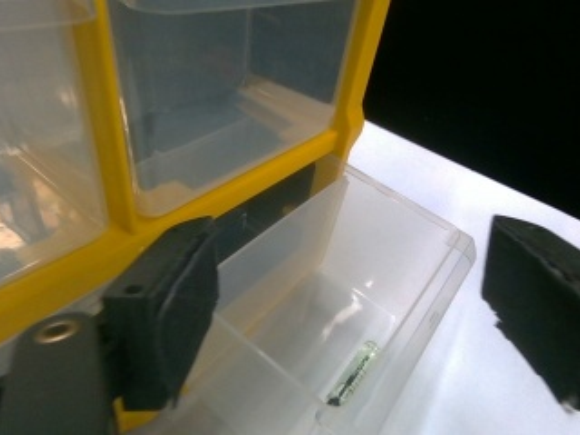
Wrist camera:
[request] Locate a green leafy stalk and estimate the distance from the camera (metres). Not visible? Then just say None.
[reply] None
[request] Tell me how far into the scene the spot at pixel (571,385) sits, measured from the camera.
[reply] ~0.069 metres
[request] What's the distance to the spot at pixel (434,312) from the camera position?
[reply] ~0.153 metres
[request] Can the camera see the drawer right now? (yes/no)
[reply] yes
